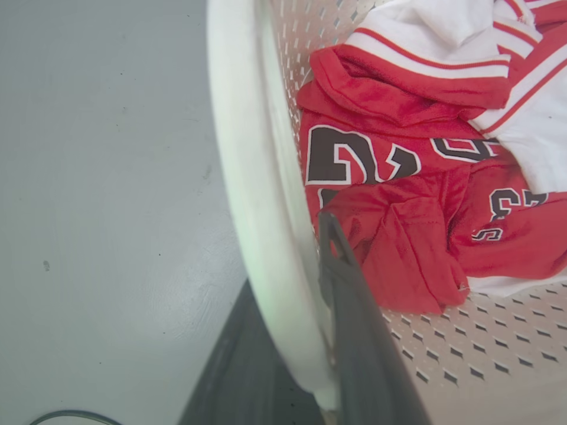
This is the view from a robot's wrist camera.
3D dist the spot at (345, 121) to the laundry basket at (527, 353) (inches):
7.6
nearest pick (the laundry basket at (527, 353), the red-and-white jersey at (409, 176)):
laundry basket
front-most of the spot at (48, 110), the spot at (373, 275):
spot at (373, 275)
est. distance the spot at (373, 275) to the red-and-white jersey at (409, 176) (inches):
3.2
